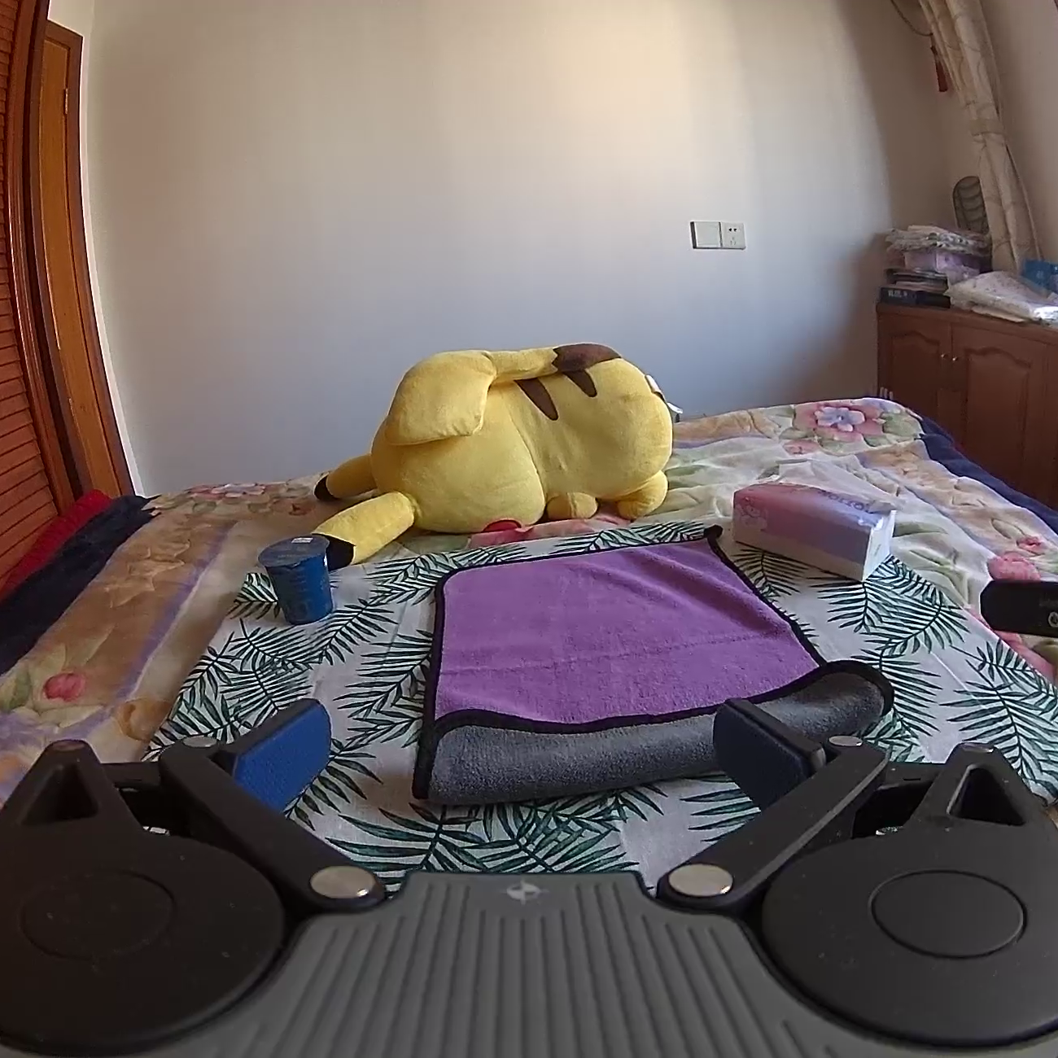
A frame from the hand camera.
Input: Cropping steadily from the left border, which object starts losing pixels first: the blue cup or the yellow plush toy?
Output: The blue cup
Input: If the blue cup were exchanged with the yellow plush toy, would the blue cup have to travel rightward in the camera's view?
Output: Yes
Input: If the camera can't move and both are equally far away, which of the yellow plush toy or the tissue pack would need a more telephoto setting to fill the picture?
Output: The tissue pack
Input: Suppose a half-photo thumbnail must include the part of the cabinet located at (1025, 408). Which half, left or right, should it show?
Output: Right
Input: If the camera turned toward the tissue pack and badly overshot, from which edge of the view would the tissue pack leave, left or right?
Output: Left
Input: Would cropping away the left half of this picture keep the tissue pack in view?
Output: Yes
